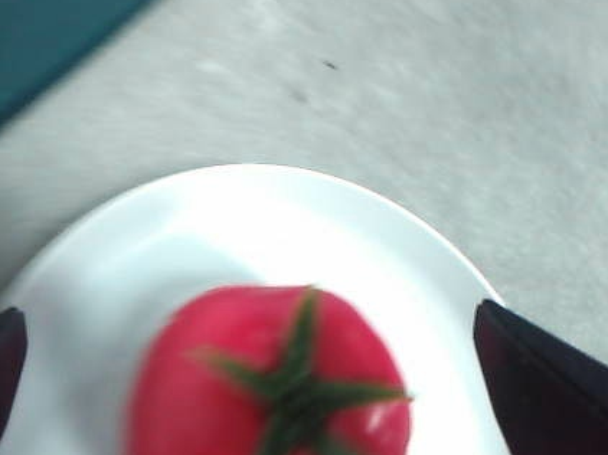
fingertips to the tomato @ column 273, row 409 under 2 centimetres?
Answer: no
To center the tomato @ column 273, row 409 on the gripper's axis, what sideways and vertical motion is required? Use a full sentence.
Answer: In the end effector's frame, pointing the fingers straight at the tomato @ column 273, row 409 calls for a shift of 0.1 inches right and 1.4 inches down.
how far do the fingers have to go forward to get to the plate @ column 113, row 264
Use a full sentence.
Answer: The plate @ column 113, row 264 lies ahead of the gripper tips, along the gripper axis, by 3.8 inches.
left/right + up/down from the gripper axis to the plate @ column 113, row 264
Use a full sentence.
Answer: Aligning the claw with the plate @ column 113, row 264 in the gripper's own frame takes 2.0 inches left and 1.6 inches down.
